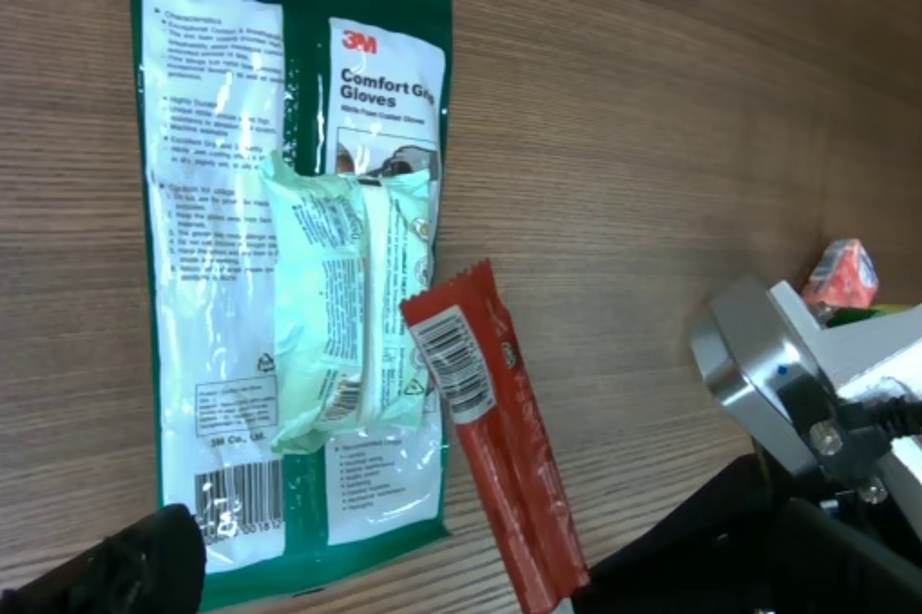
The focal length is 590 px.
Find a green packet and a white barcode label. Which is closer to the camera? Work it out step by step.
Green packet: pixel (350, 218), depth ≈ 23.0 cm
White barcode label: pixel (442, 334), depth ≈ 17.0 cm
Comparison: 17.0 < 23.0
Answer: white barcode label
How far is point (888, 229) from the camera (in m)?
0.543
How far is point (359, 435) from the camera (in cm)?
28.3
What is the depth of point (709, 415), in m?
0.432
